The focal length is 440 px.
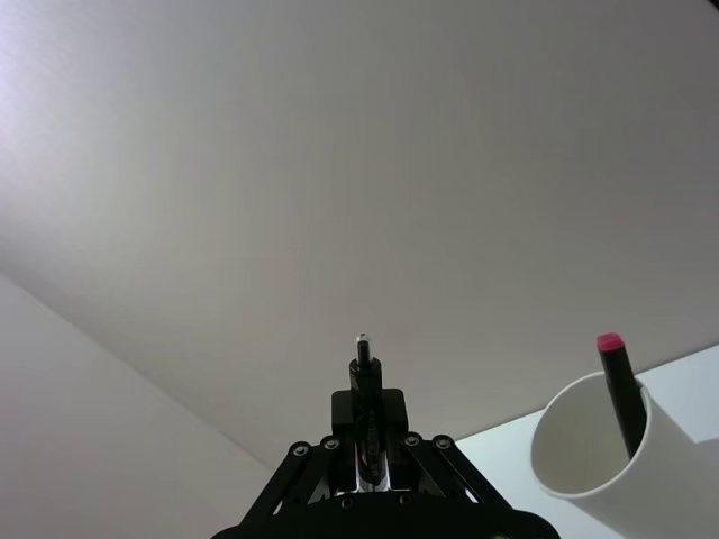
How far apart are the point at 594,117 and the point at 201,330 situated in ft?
1.910

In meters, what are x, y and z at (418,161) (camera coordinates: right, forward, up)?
(0.051, 0.364, 0.090)

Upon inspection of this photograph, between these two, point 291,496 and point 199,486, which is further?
point 199,486

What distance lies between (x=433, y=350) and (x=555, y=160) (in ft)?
0.854

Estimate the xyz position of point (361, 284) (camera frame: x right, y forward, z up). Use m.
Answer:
(0.006, 0.483, -0.016)

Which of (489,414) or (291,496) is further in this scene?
(489,414)

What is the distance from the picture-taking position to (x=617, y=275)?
0.362m

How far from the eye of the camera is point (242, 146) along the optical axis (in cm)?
42.1

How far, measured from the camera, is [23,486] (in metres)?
0.693

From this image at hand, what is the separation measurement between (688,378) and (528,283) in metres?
0.151

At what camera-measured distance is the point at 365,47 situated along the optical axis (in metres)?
0.320

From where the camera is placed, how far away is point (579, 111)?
0.971 ft

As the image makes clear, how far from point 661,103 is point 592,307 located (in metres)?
0.180

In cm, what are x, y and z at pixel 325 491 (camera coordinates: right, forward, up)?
(-0.9, 13.4, -6.8)

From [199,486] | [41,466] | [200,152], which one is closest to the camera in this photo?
[200,152]

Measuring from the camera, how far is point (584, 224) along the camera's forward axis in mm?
345

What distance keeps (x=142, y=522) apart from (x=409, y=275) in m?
0.674

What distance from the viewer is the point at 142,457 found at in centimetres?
79.2

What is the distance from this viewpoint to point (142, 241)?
584 mm

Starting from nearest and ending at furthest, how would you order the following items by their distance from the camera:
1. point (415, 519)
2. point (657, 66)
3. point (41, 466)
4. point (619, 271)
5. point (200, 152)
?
1. point (415, 519)
2. point (657, 66)
3. point (619, 271)
4. point (200, 152)
5. point (41, 466)

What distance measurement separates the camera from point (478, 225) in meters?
0.381

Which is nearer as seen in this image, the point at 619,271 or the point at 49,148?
the point at 619,271

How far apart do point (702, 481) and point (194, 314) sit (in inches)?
23.43
